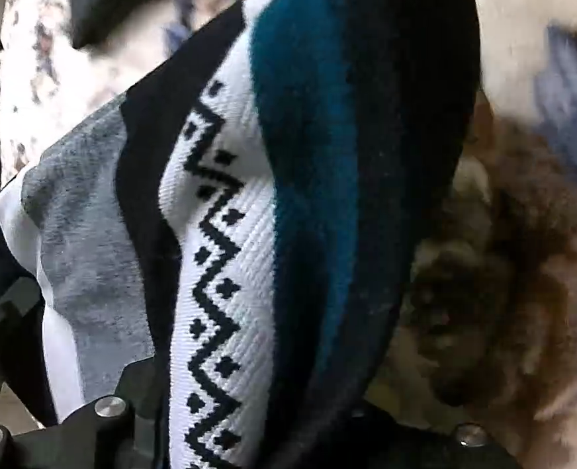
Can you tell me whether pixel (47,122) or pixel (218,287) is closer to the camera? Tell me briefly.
I'd say pixel (218,287).
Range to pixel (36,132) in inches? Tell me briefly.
About 19.5 inches.
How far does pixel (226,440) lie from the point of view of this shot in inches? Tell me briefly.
That's 2.6 inches.
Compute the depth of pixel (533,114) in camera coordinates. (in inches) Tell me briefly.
4.7 inches from the camera.
